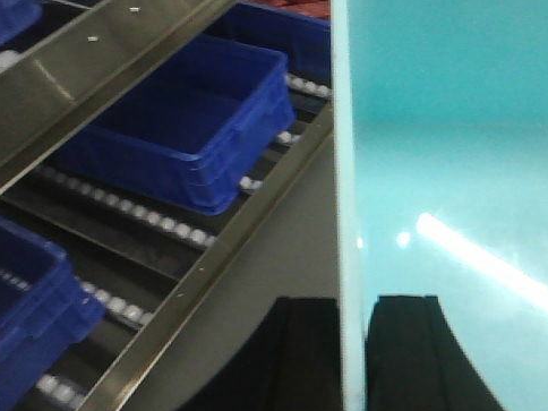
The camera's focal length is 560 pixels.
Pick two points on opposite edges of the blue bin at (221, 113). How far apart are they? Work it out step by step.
Real size ≈ 40.9 cm
Edge pixels: (129, 189), (286, 61)
Size in pixels = √((286 − 129)² + (189 − 61)²) = 203 px
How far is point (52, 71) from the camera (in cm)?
53.6
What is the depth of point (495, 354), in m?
0.20
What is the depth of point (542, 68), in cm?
23.9
